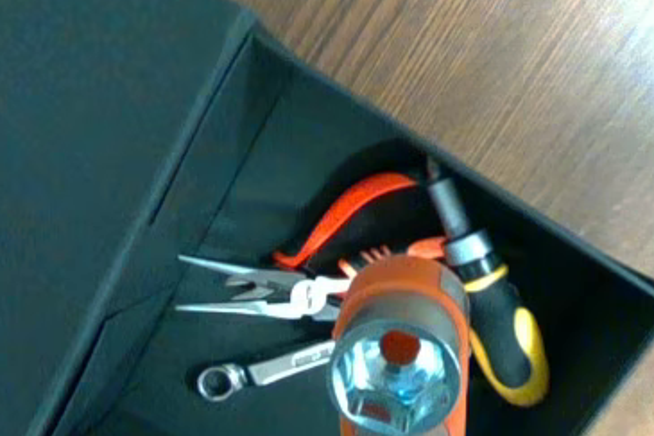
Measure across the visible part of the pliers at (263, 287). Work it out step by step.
Actual size ≈ 2.1 cm
Opposite edges: (261, 315), (265, 270)
Size in pixels = sqrt((265 - 261)^2 + (315 - 270)^2) = 45 px
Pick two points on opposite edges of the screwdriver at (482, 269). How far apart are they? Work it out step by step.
Actual size ≈ 10.6 cm
Opposite edges: (453, 182), (527, 405)
Size in pixels = sqrt((527 - 453)^2 + (405 - 182)^2) = 235 px
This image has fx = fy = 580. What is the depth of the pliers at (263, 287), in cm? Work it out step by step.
Distance from the camera = focal length * actual size / size in pixels = 580 * 2.1 / 45 = 27.1 cm
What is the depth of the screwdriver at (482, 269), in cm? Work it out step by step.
Distance from the camera = focal length * actual size / size in pixels = 580 * 10.6 / 235 = 26.2 cm
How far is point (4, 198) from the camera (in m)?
0.219
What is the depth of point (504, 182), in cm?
28.4
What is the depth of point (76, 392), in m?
0.223
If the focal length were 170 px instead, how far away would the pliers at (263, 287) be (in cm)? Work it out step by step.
Distance from the camera = focal length * actual size / size in pixels = 170 * 2.1 / 45 = 7.9 cm
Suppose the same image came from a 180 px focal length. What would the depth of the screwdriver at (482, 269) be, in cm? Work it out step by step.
Distance from the camera = focal length * actual size / size in pixels = 180 * 10.6 / 235 = 8.1 cm
